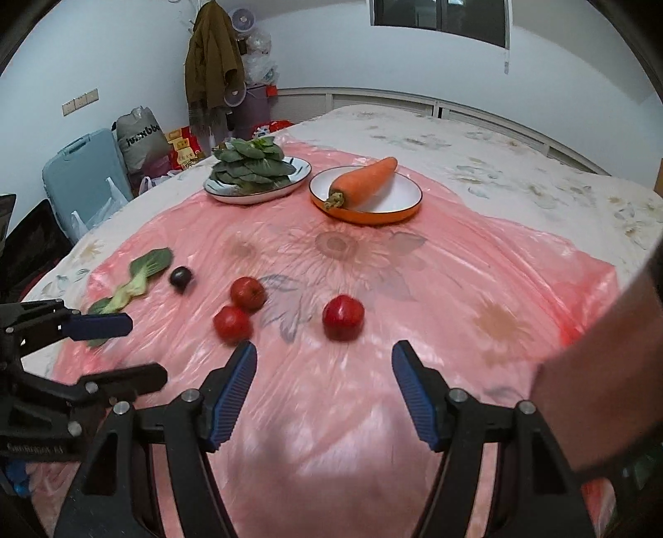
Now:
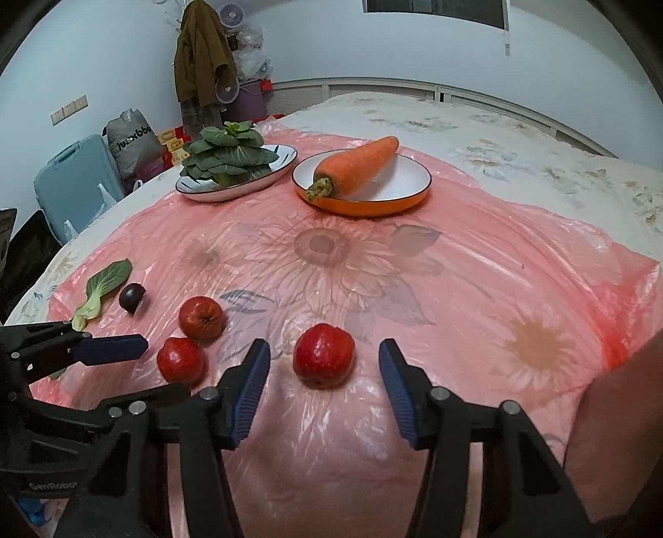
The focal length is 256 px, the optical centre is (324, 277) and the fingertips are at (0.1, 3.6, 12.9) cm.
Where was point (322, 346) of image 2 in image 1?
[344, 308]
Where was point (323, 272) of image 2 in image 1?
[338, 263]
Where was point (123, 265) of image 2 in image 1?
[165, 252]
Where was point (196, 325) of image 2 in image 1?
[247, 297]
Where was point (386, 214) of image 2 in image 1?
[385, 223]
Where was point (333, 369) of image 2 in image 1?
[352, 323]
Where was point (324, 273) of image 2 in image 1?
[339, 264]
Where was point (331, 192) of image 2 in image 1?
[343, 204]
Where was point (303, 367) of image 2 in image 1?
[331, 321]
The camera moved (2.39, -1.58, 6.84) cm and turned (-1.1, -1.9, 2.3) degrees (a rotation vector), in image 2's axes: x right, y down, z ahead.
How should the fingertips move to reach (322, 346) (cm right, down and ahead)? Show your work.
In image 1: (344, 308)
Lens distortion: small
Without the rotation = (344, 308) rotated by (1.1, 1.9, -2.3) degrees = (354, 302)
Shift in y = 302 - 346 = -44 px
Pixels from centre = 302 - 277 = 25 px
Depth = (focal length · move down - pixels from centre · move ahead) / shift = (256 · (-1.58) - 25 · 6.84) / (-44) = (-404.48 - 171) / (-44) = -575.48 / (-44) = 13.1 cm
Right of the camera = (x - centre x) · depth / focal length = (322 - 324) · 13.1 / 256 = -0.1 cm
Down from the camera = (y - centre y) · depth / focal length = (346 - 277) · 13.1 / 256 = 3.5 cm
From the fingertips = (right, down, depth) - fingertips = (-0.1, 3.5, 13.1) - (0.1, 3.6, 12.9) = (-0.2, -0.1, 0.2) cm
Between the fingers? yes
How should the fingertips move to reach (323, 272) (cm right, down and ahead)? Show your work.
In image 1: (338, 263)
Lens distortion: small
Without the rotation = (338, 263) rotated by (1.1, 1.9, -2.3) degrees = (346, 257)
Shift in x = 346 - 323 = 23 px
Pixels from centre = 346 - 324 = 22 px
Depth = (focal length · move right - pixels from centre · move ahead) / shift = (256 · 2.39 - 22 · 6.84) / 23 = (611.84 - 150.48) / 23 = 461.36 / 23 = 20.1 cm
Right of the camera = (x - centre x) · depth / focal length = (323 - 324) · 20.1 / 256 = -0.1 cm
Down from the camera = (y - centre y) · depth / focal length = (272 - 277) · 20.1 / 256 = -0.4 cm
From the fingertips = (right, down, depth) - fingertips = (-0.1, -0.4, 20.1) - (0.1, 3.6, 12.9) = (-0.2, -4.0, 7.2) cm
Between the fingers? no
